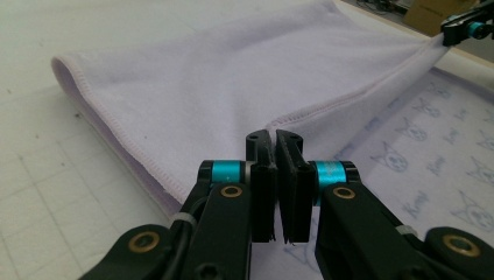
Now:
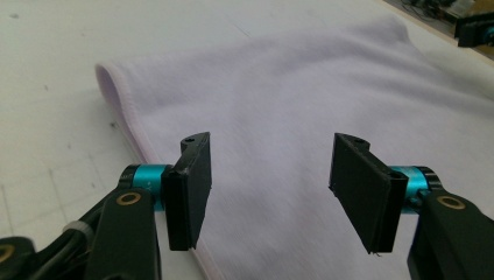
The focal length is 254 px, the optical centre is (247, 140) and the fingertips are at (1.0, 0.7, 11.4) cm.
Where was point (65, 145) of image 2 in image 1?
[33, 135]
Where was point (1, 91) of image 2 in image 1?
out of view
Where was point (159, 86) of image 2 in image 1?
[113, 71]
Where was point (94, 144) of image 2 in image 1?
[61, 132]
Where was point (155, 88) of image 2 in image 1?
[110, 72]
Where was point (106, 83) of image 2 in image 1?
[63, 75]
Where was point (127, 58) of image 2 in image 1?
[82, 51]
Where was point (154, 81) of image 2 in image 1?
[108, 66]
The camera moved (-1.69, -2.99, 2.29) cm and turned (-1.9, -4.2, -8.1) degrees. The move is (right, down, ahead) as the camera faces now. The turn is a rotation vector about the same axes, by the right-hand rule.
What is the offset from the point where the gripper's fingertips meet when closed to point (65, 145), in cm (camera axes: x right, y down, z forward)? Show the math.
Same point in image 1: (33, 135)
Lens distortion: small
Without the rotation = (33, 135) rotated by (1.9, 4.2, 8.1) degrees = (66, 100)
Disparity in y = 100 − 145 = -45 px
Pixels from centre = 100 − 140 = -40 px
Depth = (focal length × move down − pixels from centre × move ahead) / disparity = (254 × (-2.99) − (-40) × 2.29) / (-45) = (-759.46 − (-91.6)) / (-45) = -667.86 / (-45) = 14.8 cm
Right of the camera = (x − centre x) × depth / focal length = (65 − 247) × 14.8 / 254 = -10.6 cm
Down from the camera = (y − centre y) × depth / focal length = (145 − 140) × 14.8 / 254 = 0.3 cm
From the fingertips = (right, down, depth) − fingertips = (-10.6, 0.3, 14.8) − (1.0, 0.7, 11.4) = (-11.6, -0.4, 3.4) cm
Between the fingers? no
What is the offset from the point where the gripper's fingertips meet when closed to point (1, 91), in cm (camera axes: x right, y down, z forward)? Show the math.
Same point in image 1: out of view, so can't triangulate
Depth ≈ 16.3 cm
Right of the camera = (x − centre x) × depth / focal length = (1 − 247) × 16.3 / 254 = -15.8 cm
Down from the camera = (y − centre y) × depth / focal length = (91 − 140) × 16.3 / 254 = -3.1 cm
From the fingertips = (right, down, depth) − fingertips = (-15.8, -3.1, 16.3) − (1.0, 0.7, 11.4) = (-16.8, -3.8, 4.9) cm
Between the fingers? no
